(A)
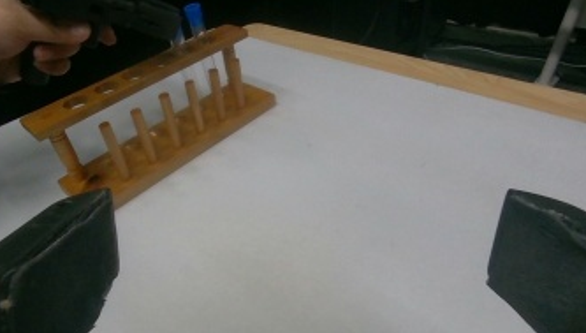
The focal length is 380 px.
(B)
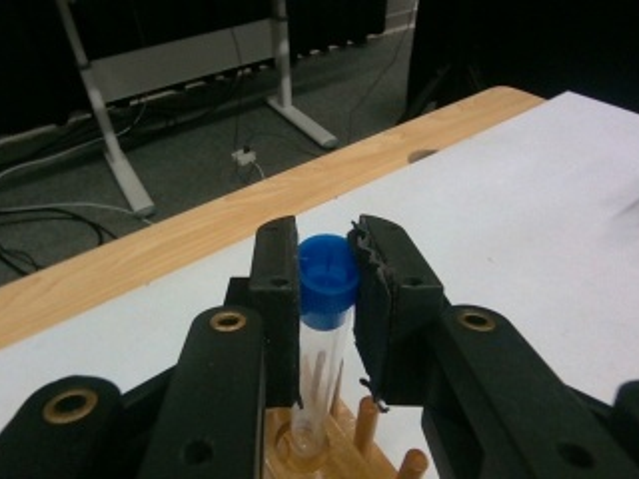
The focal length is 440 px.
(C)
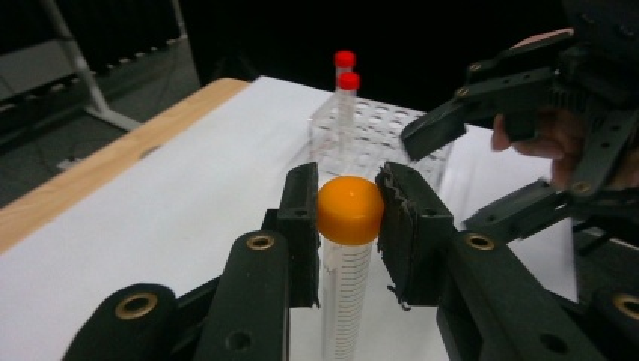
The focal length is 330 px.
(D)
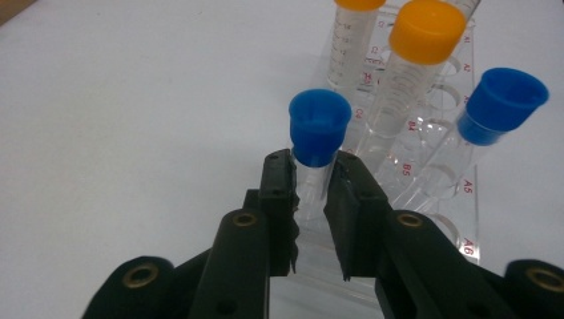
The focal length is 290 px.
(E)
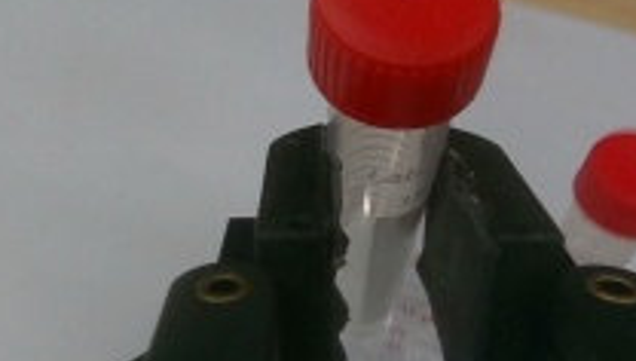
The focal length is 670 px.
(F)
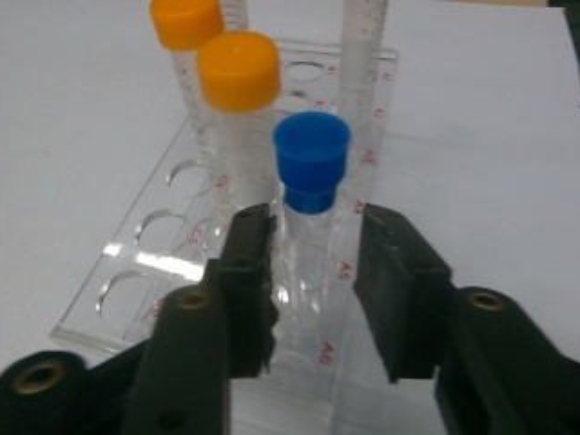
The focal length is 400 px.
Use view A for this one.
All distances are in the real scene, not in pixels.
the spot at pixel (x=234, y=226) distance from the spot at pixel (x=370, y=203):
11.4 cm.
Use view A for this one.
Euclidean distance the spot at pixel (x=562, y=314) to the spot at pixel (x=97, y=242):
8.9 cm.
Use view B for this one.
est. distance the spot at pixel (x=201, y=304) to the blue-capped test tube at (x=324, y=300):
27.2 cm.
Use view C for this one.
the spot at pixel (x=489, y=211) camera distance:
14.7 cm.
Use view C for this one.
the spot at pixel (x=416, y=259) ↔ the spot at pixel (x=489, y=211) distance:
9.1 cm.
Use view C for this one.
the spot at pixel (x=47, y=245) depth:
32.7 cm.
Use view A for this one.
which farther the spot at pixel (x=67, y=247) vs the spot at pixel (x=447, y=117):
The spot at pixel (x=447, y=117).
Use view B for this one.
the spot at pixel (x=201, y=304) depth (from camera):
34.1 cm.
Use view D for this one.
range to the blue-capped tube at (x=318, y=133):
6.8 cm.
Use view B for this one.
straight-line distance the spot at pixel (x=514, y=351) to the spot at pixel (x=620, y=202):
45.5 cm.
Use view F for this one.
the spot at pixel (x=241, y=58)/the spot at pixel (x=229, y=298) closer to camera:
The spot at pixel (x=229, y=298).
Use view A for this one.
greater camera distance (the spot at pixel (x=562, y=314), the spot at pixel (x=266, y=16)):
The spot at pixel (x=266, y=16).
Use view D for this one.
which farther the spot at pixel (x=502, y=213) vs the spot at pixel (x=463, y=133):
The spot at pixel (x=502, y=213).
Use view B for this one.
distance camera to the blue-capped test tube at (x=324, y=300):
9.0 cm.
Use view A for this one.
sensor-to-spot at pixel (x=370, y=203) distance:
32.5 cm.
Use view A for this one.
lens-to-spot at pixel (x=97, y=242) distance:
7.4 cm.
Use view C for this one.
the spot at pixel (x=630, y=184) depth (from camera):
13.2 cm.
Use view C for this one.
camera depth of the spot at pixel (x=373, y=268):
30.8 cm.
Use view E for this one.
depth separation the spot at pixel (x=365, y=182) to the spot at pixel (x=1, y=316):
15.7 cm.
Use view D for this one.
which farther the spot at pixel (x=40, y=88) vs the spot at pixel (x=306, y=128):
The spot at pixel (x=40, y=88).
